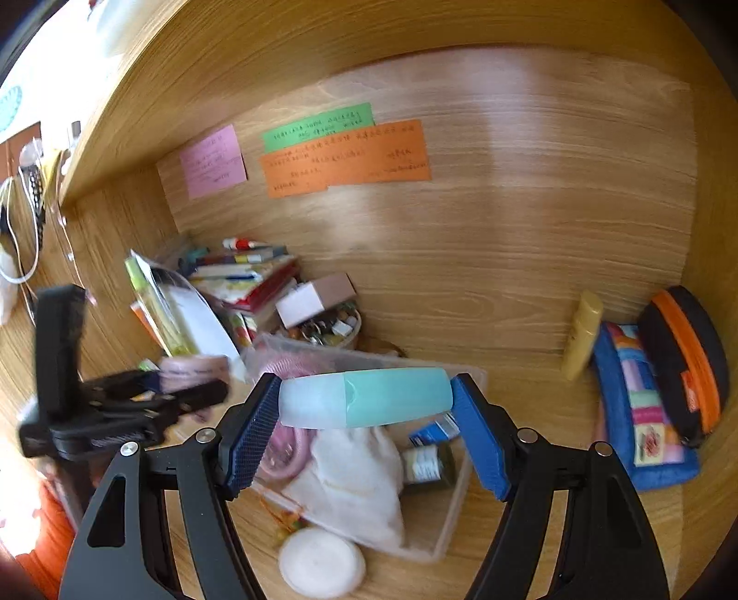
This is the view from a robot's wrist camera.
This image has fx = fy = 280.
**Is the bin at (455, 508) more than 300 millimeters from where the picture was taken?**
nope

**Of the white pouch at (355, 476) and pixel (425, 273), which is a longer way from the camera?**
pixel (425, 273)

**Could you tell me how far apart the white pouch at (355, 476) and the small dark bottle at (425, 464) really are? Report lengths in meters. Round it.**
around 0.05 meters

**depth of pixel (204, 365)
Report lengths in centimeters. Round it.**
around 19 centimeters

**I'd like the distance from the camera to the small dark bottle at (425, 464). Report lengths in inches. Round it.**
around 7 inches

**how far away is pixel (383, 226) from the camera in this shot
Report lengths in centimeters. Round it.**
around 31 centimeters

